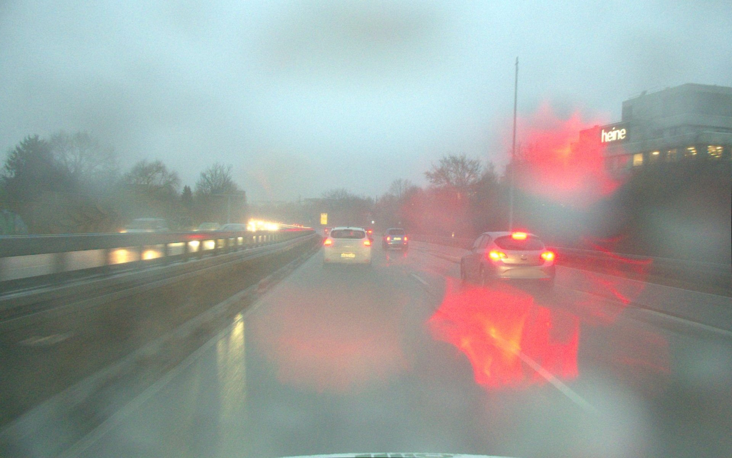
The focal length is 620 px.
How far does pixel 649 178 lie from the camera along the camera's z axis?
2635 cm

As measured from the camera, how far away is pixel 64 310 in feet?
21.8

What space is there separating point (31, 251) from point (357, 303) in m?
14.6

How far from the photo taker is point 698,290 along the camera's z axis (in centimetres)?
1667

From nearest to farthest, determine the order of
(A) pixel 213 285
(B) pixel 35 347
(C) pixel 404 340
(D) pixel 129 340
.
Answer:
(B) pixel 35 347 < (D) pixel 129 340 < (C) pixel 404 340 < (A) pixel 213 285

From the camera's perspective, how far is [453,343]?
8.29 meters

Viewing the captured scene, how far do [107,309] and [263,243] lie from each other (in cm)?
1475

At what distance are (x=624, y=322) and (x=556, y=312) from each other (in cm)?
359

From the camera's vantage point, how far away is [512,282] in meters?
14.2

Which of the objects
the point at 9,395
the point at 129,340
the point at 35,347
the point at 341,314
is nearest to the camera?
the point at 9,395

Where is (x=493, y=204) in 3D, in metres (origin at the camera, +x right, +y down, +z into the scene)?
(2.84, -0.45, 14.31)

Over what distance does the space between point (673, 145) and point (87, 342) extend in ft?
81.7

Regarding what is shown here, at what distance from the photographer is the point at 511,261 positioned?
14271 millimetres

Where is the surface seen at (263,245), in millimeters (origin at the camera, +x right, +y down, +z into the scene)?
(-4102, 741, 23324)

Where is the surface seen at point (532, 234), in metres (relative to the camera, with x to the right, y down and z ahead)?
(3.80, 0.21, 14.54)

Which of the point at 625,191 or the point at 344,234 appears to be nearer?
the point at 344,234

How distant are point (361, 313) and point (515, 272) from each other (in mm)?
7365

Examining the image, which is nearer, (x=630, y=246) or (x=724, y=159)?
(x=724, y=159)

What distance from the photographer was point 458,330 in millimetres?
9481

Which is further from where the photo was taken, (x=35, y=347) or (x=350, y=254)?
(x=350, y=254)

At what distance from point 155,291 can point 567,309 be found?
8960mm

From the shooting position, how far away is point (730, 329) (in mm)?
9898

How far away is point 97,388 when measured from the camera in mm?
5653
